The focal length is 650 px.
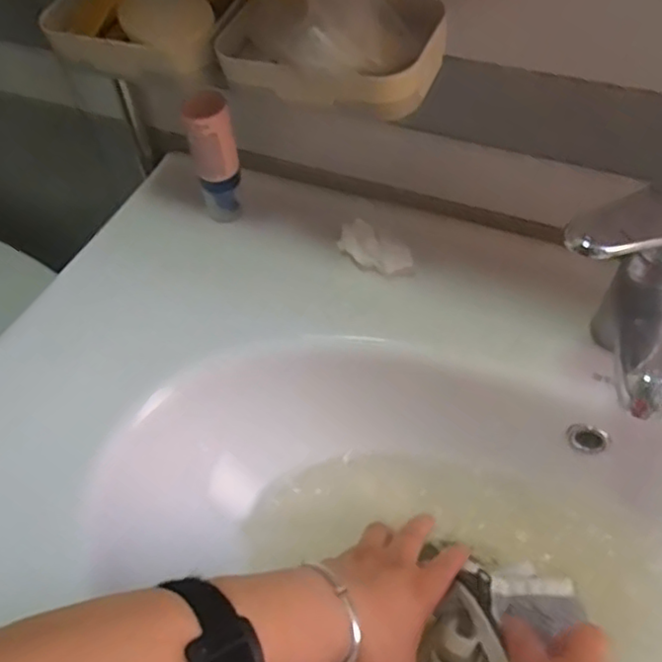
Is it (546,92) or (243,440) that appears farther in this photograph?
(243,440)

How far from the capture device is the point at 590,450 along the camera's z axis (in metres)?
0.464

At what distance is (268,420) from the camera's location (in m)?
0.500

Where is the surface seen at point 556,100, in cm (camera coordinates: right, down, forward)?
(15.0, -15.3, 43.2)

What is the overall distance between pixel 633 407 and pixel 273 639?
0.214 meters

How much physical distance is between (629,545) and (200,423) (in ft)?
1.060

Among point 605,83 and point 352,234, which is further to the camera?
point 352,234

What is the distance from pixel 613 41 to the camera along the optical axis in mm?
393

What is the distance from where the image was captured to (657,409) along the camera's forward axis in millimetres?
331

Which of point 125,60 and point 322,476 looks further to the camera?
point 322,476

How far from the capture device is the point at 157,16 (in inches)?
16.17

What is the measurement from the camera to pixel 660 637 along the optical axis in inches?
17.83

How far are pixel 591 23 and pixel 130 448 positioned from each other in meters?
0.404

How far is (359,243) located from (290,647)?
0.289 m

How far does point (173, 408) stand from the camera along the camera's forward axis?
0.474 meters

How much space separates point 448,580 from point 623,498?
14.5 cm

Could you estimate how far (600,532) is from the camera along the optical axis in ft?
1.547

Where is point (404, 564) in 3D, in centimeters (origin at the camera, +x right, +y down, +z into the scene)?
(4.8, 15.1, 42.1)

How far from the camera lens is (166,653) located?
0.904 feet

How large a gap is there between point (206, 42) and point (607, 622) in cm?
47.4

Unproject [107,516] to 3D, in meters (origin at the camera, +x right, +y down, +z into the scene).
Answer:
(-0.156, 0.129, 0.455)
